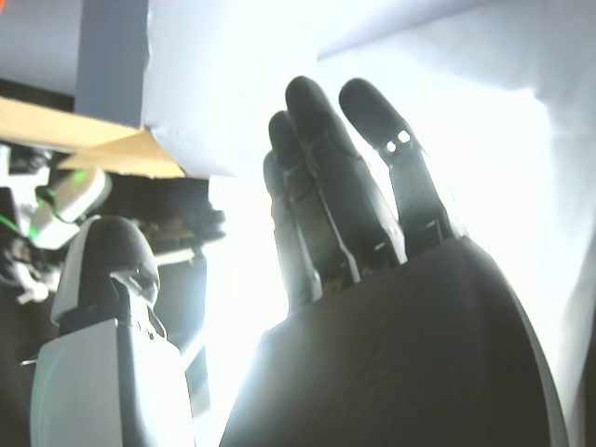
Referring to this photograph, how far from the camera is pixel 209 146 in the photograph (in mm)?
207

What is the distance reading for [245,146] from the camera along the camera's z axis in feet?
0.753

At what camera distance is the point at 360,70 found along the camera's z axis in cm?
39.3
